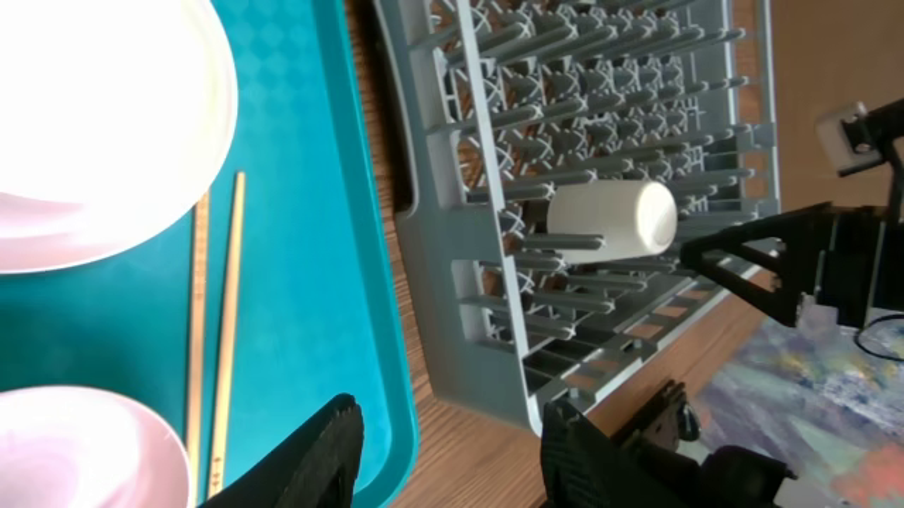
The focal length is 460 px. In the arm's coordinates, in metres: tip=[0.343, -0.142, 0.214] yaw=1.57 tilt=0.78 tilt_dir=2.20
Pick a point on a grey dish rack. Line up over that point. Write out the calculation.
Grey dish rack: pixel (572, 103)
Where the gripper would land: (218, 302)
Error right in the picture ~ 0.220 m
Error up in the picture ~ 0.138 m
Picture right, in the arm's axes = (cos(yaw), sin(yaw)) = (cos(1.57), sin(1.57)) = (0.001, 1.000)
Picture up, in the arm's axes = (-sin(yaw), cos(yaw)) = (-1.000, 0.001)
Move = error right * picture right + error up * picture up = 0.220 * (0.001, 1.000) + 0.138 * (-1.000, 0.001) = (-0.138, 0.220) m
Target = tip + move = (0.343, -0.142) + (-0.138, 0.220) = (0.205, 0.078) m
Distance to move = sqrt((-0.138)**2 + 0.220**2) = 0.260 m
Lined up already (within 0.02 m)? 0.260 >= 0.02, so no
